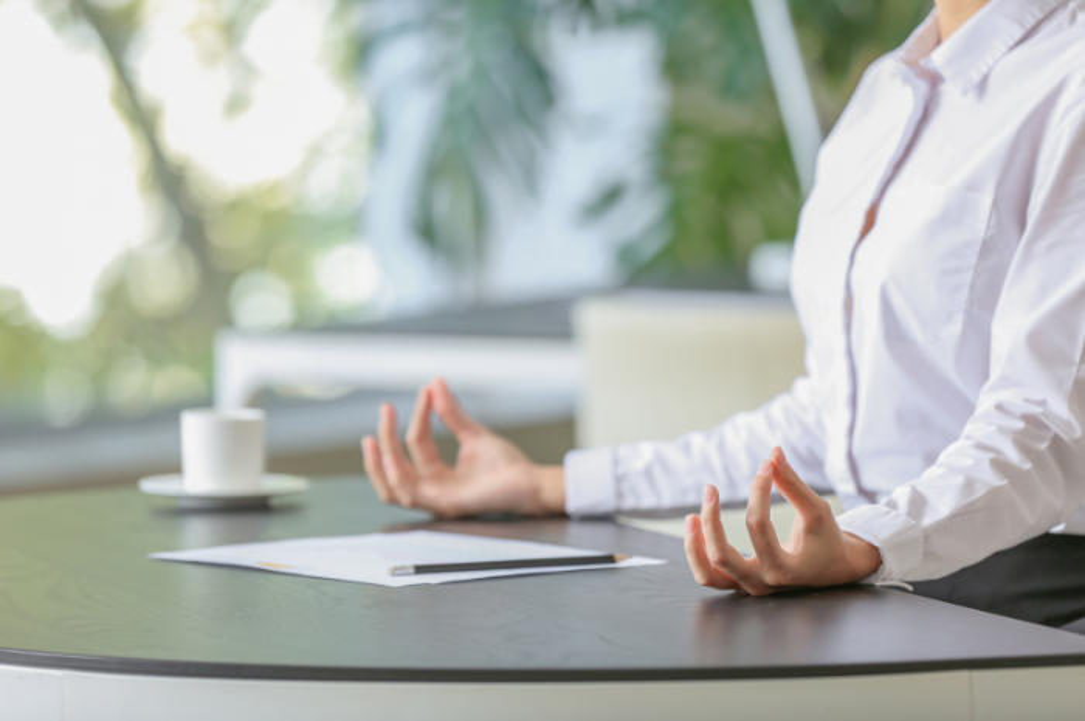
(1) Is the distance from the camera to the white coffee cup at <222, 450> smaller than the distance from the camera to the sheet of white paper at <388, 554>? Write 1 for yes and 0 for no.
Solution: 0
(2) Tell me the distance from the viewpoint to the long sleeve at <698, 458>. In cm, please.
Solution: 173.8 cm, roughly.
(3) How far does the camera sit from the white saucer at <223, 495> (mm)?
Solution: Roughly 1716 mm.
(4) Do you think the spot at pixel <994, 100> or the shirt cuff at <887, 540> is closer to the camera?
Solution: Looks like the shirt cuff at <887, 540>.
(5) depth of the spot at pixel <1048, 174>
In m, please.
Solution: Depth: 1.497 m.
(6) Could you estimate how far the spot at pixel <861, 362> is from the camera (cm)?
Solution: Approximately 161.7 cm.
